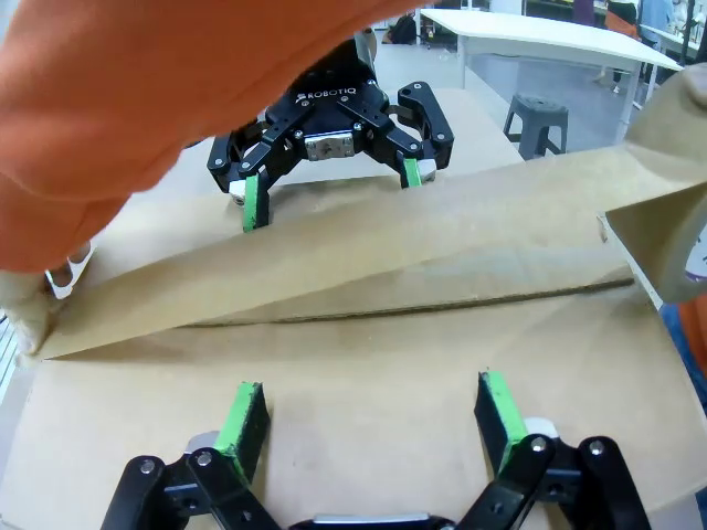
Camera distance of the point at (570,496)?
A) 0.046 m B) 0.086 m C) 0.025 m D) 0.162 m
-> B
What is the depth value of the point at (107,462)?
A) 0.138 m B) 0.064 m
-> A
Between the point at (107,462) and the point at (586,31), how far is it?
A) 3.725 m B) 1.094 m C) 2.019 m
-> C
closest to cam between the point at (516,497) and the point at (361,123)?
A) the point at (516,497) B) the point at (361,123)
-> A
